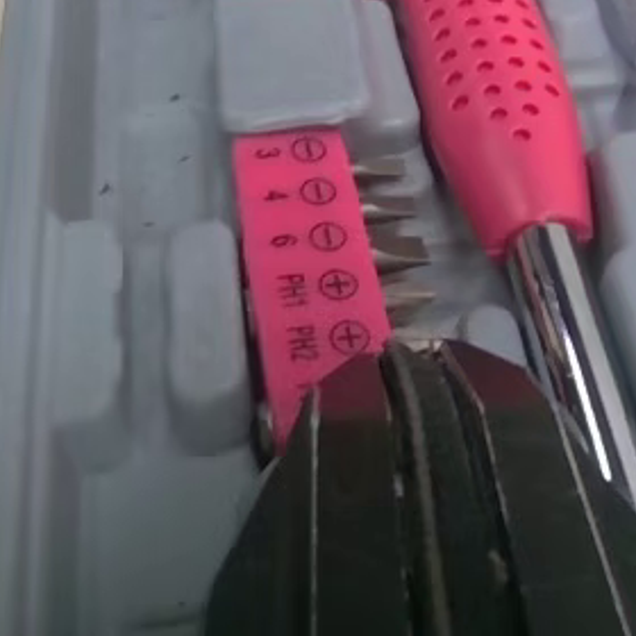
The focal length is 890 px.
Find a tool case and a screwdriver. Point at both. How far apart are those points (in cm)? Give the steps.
Tool case: pixel (103, 446), depth: about 10.2 cm
Screwdriver: pixel (503, 126), depth: about 11.9 cm
Gap in the image plane: about 6.3 cm
Depth gap = 11.9 - 10.2 = 1.7 cm
Total distance = sqrt(gap in the image plane^2 + depth gap^2) = sqrt(6.3^2 + 1.7^2) = 6.5 cm
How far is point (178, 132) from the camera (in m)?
0.13
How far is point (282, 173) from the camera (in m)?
0.12
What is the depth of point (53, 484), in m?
0.10
